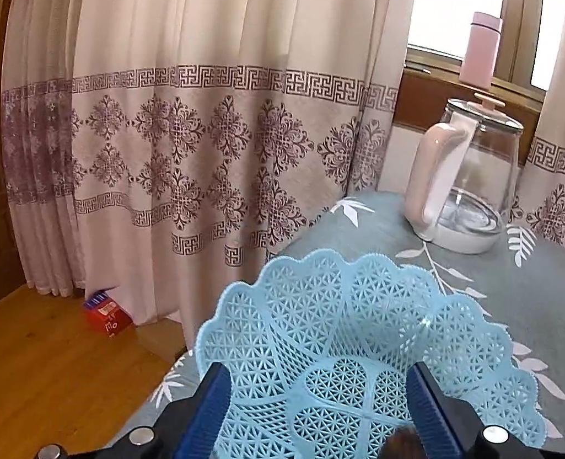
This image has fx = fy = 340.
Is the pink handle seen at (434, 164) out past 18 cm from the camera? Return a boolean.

True

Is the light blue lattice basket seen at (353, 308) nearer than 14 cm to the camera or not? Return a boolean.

False

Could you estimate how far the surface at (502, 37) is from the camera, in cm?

It's 55.6 cm away.

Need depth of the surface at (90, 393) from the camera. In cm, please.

90.4 cm or so.

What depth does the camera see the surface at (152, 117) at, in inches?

It's 32.9 in away.

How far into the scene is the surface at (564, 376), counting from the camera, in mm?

218 mm.

